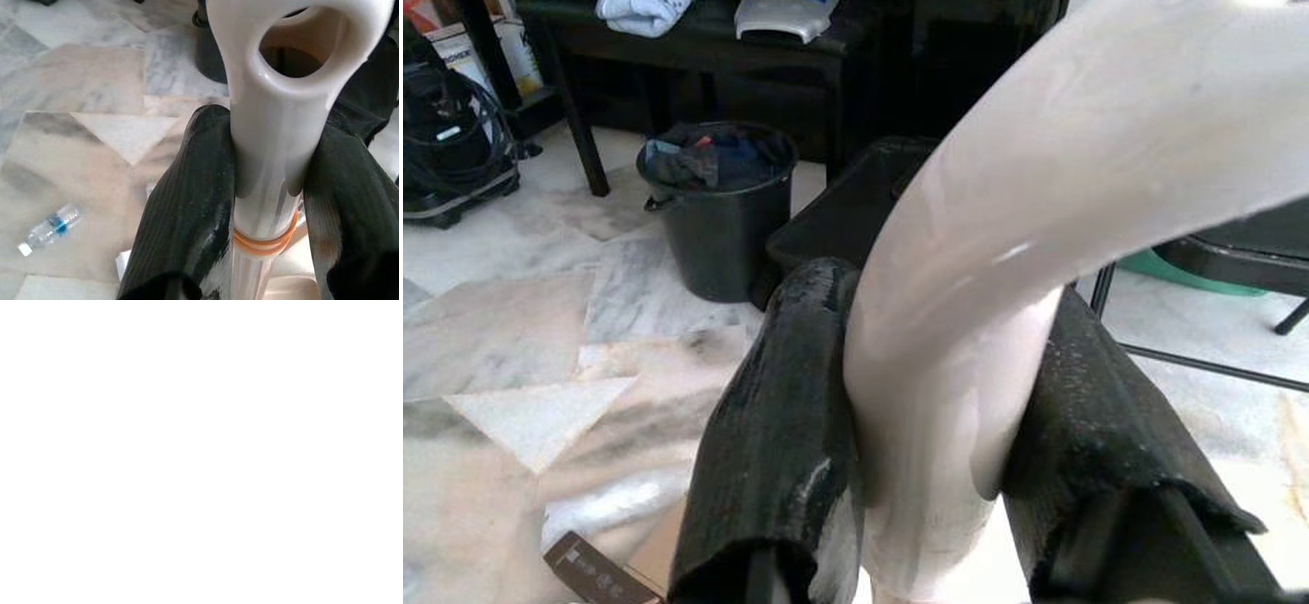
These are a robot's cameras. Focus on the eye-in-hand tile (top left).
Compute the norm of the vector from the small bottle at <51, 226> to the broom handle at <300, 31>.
81.0 cm.
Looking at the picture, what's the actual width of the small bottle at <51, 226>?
4.4 cm.
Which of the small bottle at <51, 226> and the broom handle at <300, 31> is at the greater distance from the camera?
The small bottle.
